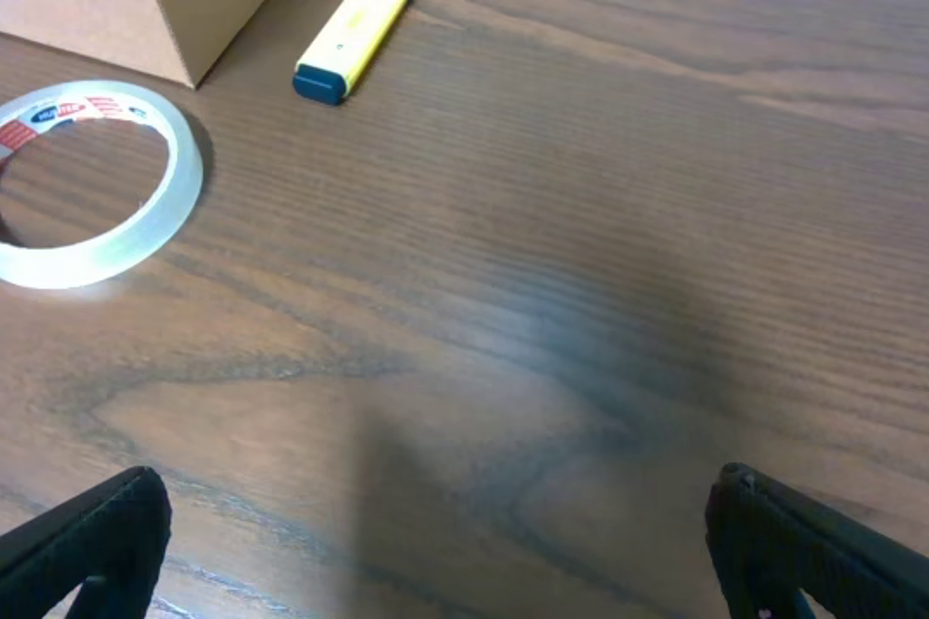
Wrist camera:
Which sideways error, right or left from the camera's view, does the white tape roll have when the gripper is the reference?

left

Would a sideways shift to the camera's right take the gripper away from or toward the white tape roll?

away from

